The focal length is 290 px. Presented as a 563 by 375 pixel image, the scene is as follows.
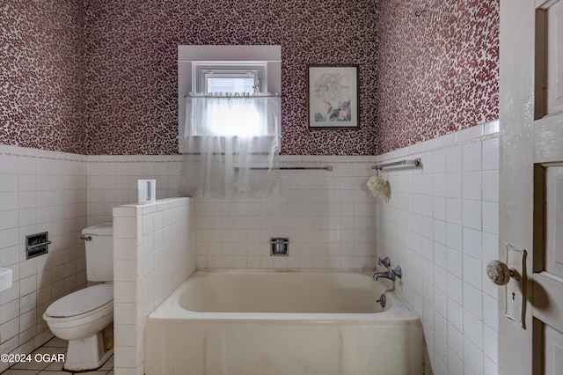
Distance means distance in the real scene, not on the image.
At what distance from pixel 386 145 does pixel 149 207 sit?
5.82 ft

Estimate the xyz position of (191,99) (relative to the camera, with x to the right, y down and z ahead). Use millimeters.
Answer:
(-757, -743, 2430)

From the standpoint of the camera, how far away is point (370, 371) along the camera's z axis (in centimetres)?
162

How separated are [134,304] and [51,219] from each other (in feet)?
3.85

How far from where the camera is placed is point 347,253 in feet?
8.38

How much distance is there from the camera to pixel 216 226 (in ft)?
8.40

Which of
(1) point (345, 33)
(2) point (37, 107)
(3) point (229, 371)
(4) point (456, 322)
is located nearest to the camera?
(4) point (456, 322)

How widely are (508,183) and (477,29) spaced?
0.82m

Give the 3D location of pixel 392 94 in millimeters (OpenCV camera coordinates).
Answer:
(836, -697, 2172)

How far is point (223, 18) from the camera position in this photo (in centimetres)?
255

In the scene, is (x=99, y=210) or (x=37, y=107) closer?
(x=37, y=107)

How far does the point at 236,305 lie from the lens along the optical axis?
2.43 meters

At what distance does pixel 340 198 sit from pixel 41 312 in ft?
8.03

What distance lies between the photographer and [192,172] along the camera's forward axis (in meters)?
2.45

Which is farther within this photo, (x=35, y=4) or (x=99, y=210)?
(x=99, y=210)

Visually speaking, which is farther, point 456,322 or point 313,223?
point 313,223

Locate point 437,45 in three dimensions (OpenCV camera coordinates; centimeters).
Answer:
(82, -75, 152)

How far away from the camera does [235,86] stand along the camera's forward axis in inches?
102

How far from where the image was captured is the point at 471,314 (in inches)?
47.8

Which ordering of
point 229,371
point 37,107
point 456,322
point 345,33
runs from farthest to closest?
point 345,33 > point 37,107 > point 229,371 > point 456,322

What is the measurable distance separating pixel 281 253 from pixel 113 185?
1.61m

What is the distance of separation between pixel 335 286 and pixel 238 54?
2169 millimetres

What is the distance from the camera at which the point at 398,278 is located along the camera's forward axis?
79.7 inches
